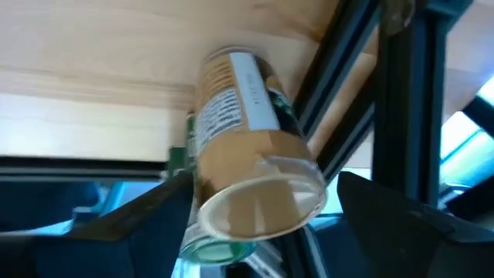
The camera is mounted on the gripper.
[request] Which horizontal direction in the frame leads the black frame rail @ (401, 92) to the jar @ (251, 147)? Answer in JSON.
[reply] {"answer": "left"}
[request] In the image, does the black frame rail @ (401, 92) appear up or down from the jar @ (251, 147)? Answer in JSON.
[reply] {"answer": "up"}
